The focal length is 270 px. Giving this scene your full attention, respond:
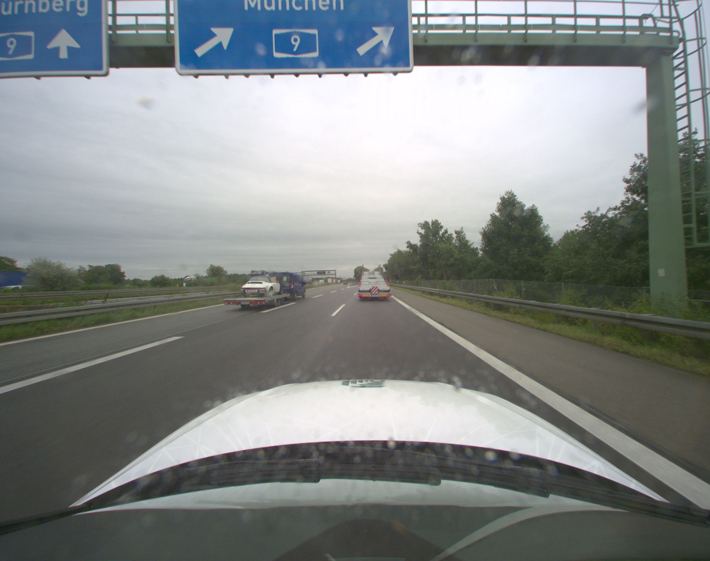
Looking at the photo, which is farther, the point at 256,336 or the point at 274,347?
the point at 256,336

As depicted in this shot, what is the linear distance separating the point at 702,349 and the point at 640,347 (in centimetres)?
80

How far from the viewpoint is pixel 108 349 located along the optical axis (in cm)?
594

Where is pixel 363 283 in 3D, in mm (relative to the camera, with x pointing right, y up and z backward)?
(333, -412, -22944)

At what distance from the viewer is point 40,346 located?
6.35 metres

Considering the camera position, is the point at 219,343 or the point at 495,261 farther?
the point at 495,261

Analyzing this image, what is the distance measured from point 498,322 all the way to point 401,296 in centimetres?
1488

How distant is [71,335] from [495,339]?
1173 centimetres

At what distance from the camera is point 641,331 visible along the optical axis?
5.97 meters

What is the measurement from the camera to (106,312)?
1044cm

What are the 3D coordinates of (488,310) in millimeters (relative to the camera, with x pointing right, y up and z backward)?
(5821, -1410, -11994)

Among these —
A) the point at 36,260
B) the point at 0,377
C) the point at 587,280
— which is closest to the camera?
the point at 0,377

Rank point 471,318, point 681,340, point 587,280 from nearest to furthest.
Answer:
point 681,340 → point 471,318 → point 587,280

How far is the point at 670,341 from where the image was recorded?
18.3 ft

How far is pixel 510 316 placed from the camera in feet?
33.6

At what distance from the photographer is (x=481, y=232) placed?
109ft

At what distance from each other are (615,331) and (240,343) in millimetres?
9528

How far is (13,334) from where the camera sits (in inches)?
286

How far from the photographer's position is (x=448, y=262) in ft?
119

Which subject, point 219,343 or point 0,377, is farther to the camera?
point 219,343

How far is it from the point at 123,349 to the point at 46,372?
1.44 m

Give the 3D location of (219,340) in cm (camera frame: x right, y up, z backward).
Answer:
(-365, -158, -690)

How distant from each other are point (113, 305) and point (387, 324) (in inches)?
428
